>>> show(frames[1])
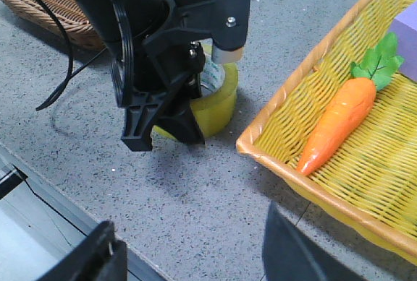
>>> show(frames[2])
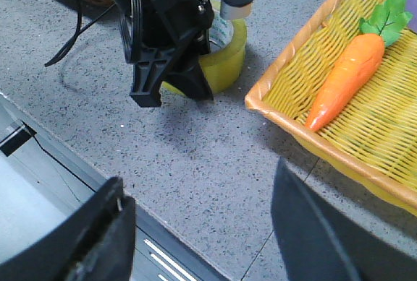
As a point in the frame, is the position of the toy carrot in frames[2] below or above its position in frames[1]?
Above
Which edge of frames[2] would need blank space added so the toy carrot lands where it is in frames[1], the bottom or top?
Top
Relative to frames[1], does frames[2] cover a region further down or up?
Down
